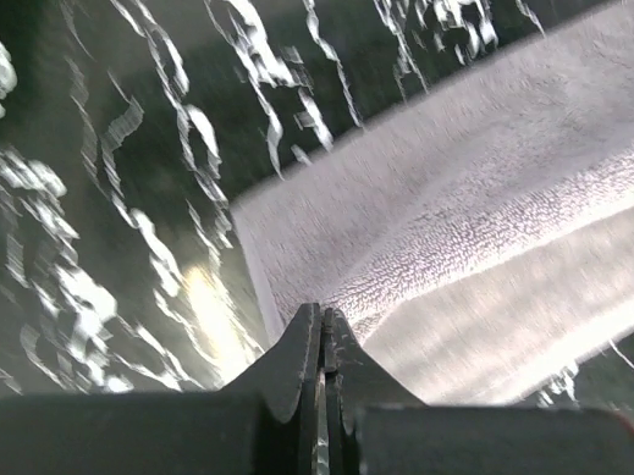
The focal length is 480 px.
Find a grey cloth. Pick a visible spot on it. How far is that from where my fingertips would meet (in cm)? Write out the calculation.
Where the fingertips would meet: pixel (324, 320), depth ≈ 14.9 cm
Grey cloth: pixel (590, 120), depth ≈ 28.6 cm
Forward = object depth − fingertip depth = 28.6 − 14.9 = 13.7 cm
Right of the fingertips ≈ 16.0 cm
Down from the fingertips ≈ -10.3 cm
Straight-line distance = √(forward² + right² + down²) = √(13.7² + 16.0² + (-10.3)²) = 23.4 cm
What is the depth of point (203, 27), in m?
0.291
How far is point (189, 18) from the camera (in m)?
0.289
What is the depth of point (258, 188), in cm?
30.7
